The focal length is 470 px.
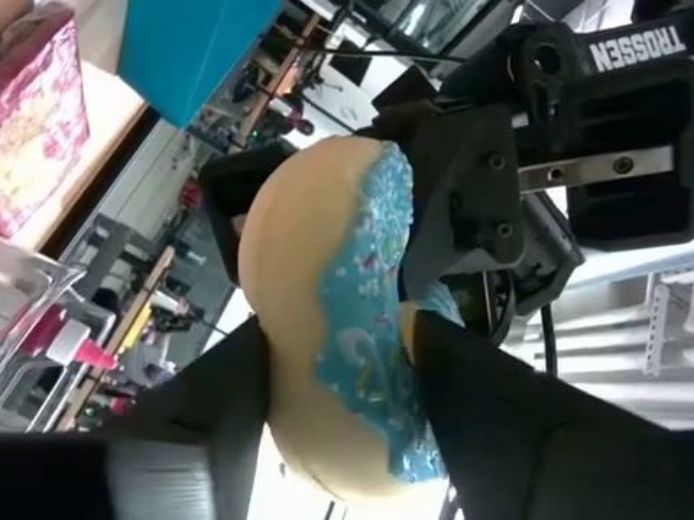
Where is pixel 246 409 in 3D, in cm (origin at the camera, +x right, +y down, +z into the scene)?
(-1.7, 2.5, 7.7)

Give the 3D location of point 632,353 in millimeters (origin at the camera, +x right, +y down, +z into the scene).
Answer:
(1458, 478, 2526)

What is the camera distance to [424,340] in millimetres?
99

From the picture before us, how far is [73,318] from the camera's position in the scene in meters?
0.289

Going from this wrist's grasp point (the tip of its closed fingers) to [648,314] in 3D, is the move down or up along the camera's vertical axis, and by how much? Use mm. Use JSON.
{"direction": "down", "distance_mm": 259}

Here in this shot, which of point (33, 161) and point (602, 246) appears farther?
point (33, 161)

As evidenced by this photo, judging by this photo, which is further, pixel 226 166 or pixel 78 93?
pixel 78 93

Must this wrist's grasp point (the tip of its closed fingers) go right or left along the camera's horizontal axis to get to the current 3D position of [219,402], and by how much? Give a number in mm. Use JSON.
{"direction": "left", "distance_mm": 19}

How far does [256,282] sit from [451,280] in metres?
0.134

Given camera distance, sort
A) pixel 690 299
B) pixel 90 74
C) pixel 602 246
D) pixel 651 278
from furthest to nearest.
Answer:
pixel 651 278 > pixel 690 299 > pixel 90 74 > pixel 602 246

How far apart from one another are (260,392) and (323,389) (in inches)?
0.50

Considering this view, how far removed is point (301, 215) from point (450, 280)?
13.1cm

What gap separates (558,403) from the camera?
0.067 metres

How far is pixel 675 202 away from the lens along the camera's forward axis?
0.556 feet

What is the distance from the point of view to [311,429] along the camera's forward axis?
3.64 inches

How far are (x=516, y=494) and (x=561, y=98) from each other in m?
0.146

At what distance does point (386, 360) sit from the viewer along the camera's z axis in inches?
3.72

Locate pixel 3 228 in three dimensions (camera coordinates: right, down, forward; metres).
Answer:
(-0.237, -0.021, 0.303)

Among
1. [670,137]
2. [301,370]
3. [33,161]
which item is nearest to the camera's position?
[301,370]

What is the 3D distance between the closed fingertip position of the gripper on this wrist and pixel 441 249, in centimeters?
4.8

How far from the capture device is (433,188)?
0.140 meters

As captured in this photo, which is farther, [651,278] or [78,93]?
[651,278]

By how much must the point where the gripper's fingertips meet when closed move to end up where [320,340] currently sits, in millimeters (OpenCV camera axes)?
(-7, -2, -16)

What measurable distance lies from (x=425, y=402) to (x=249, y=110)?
3588mm

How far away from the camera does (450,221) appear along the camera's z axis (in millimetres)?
163

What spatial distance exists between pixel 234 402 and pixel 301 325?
2.7cm

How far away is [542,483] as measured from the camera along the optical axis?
6.2 centimetres
